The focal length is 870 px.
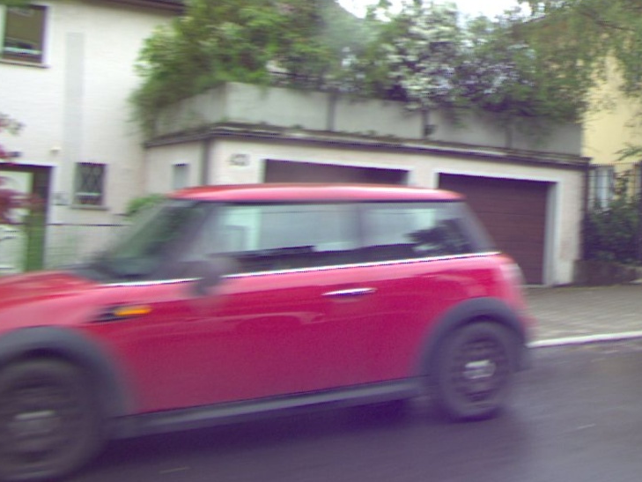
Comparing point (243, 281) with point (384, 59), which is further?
point (384, 59)

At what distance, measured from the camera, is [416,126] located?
560 inches

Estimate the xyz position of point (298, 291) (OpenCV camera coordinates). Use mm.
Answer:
(-107, 257, 4843)

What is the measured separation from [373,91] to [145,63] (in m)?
6.46

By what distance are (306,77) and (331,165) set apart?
4.71ft

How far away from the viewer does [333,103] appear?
13712 millimetres

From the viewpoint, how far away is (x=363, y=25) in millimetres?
13308

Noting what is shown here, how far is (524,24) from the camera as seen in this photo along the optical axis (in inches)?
574

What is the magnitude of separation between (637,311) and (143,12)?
41.8 ft

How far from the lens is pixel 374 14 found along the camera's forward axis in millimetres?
13533

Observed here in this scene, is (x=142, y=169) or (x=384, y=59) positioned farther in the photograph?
(x=142, y=169)

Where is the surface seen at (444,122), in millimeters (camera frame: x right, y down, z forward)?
(2071, -1911, 14381)

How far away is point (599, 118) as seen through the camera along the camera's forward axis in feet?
67.5

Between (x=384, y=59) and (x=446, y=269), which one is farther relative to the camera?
(x=384, y=59)

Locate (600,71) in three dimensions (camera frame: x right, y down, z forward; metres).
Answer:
(6.01, -3.49, 17.86)

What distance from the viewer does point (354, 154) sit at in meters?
13.8

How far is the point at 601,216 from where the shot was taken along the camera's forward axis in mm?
15238

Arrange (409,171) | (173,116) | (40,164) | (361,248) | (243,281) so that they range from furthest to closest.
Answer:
(40,164) > (173,116) > (409,171) > (361,248) > (243,281)

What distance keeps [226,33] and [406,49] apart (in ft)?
9.10

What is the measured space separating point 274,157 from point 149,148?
5.00m

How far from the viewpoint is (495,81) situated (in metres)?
14.3

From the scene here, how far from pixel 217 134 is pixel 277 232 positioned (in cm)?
713

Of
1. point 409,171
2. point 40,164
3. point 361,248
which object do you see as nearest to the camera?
point 361,248
